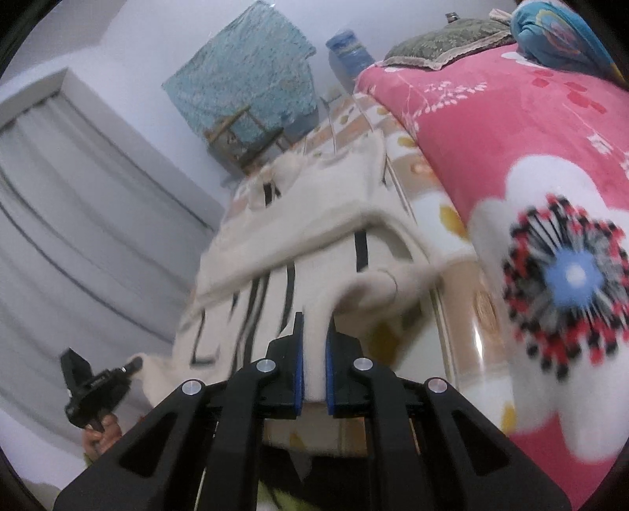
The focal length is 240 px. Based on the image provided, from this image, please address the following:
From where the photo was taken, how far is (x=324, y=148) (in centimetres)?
55.4

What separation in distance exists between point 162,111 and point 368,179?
235.8 centimetres

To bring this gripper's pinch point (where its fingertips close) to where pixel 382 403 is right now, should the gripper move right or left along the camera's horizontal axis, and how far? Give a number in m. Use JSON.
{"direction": "right", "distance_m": 0.021}

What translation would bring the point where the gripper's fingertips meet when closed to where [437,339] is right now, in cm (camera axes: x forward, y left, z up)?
(2.4, -9.1, -2.2)

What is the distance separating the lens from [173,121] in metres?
1.746

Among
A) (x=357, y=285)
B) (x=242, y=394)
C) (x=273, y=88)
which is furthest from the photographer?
(x=273, y=88)

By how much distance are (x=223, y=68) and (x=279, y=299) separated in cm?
224.1

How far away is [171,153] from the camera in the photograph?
1.642 metres

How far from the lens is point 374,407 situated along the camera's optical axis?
0.063 m

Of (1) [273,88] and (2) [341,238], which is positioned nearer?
(2) [341,238]

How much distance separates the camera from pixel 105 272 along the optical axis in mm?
1131

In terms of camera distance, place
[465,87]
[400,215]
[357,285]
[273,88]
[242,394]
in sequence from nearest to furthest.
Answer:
1. [242,394]
2. [357,285]
3. [400,215]
4. [465,87]
5. [273,88]

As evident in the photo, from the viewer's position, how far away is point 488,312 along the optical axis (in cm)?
14.0

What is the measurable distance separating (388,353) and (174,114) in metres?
2.592

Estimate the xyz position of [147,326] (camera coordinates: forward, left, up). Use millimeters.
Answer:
(1269, 1068, -437)

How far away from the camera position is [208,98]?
1722 millimetres

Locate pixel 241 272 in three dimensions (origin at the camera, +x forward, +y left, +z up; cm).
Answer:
(36.7, 11.0, -2.1)

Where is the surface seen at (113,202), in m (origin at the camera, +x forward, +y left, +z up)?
(1.303, 1.463, 0.421)

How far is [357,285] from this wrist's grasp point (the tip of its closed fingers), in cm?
3.2

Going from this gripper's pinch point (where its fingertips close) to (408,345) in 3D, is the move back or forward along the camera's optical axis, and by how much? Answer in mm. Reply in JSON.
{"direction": "forward", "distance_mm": 37}

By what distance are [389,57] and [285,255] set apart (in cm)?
72.2

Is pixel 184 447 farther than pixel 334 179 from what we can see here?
No

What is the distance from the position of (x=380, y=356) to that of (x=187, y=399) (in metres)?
0.151

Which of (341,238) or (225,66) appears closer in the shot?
(341,238)

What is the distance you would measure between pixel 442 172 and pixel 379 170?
0.310ft

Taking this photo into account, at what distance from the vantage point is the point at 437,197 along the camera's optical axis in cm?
23.1

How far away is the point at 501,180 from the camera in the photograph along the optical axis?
0.513 ft
